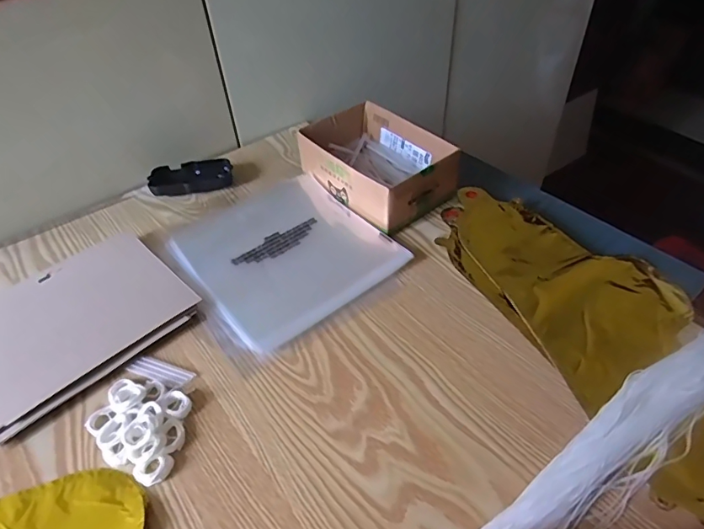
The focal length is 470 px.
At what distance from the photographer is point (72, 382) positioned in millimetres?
440

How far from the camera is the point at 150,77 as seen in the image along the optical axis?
2.205ft

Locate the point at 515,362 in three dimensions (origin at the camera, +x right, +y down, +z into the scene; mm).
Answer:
(155, 93, 447)

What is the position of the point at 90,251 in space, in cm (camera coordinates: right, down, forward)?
(-31.0, -1.5, 55.9)

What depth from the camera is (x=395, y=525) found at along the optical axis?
1.145ft

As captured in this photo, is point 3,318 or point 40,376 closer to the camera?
point 40,376

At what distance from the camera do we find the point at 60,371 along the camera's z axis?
443 millimetres

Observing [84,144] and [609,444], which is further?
[84,144]

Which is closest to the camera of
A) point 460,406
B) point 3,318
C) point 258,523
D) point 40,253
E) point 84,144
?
point 258,523

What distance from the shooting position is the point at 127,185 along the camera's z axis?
72.8 centimetres

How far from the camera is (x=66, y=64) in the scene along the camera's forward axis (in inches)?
24.96

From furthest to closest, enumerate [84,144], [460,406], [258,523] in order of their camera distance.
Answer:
[84,144] > [460,406] > [258,523]

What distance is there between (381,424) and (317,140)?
38.8cm

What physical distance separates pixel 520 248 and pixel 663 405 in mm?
216

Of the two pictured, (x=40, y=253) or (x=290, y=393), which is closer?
(x=290, y=393)

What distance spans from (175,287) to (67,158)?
13.00 inches

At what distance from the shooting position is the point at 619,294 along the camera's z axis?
49.8 cm

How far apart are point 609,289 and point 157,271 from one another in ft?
1.622

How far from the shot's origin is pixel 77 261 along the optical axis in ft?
1.794

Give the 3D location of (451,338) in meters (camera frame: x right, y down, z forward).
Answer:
(0.099, 0.073, 0.467)

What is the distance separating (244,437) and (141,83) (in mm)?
532

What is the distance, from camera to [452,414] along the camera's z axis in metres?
0.411

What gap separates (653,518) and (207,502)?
1.099 ft
